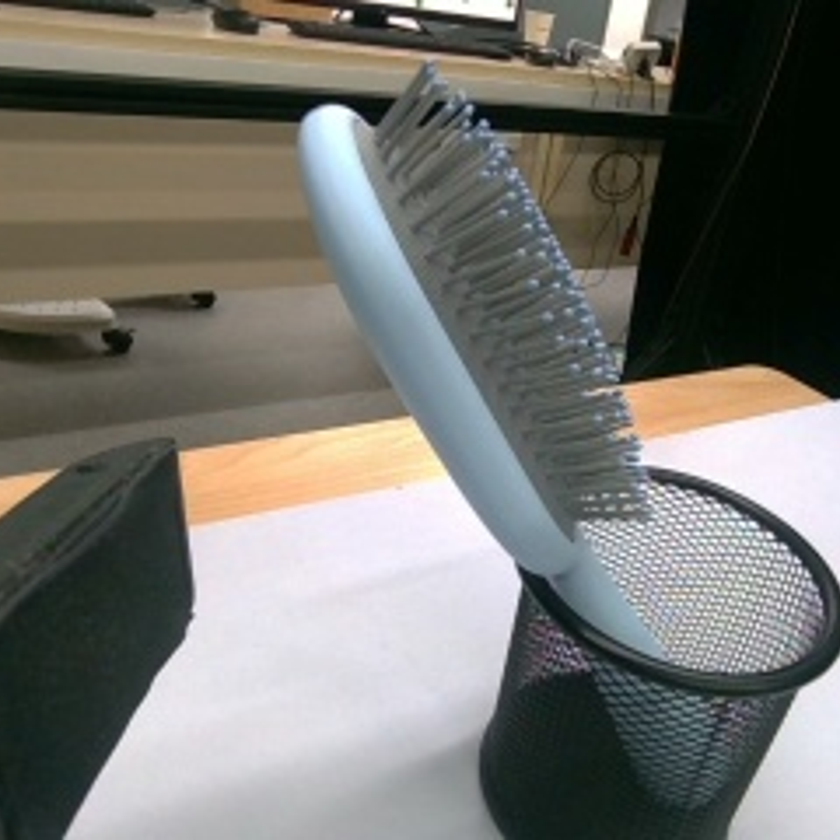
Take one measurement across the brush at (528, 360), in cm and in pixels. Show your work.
Actual size ≈ 4.1 cm
Edges: (418, 420), (597, 324)
Size in pixels = sqrt((597 - 418)^2 + (420 - 324)^2) = 203 px
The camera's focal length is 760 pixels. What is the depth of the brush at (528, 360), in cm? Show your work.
Depth = focal length * actual size / size in pixels = 760 * 4.1 / 203 = 15.3 cm
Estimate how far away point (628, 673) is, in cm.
17.4
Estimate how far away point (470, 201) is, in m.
0.142
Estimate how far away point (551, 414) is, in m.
0.156
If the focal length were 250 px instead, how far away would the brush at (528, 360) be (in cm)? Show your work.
Depth = focal length * actual size / size in pixels = 250 * 4.1 / 203 = 5.0 cm
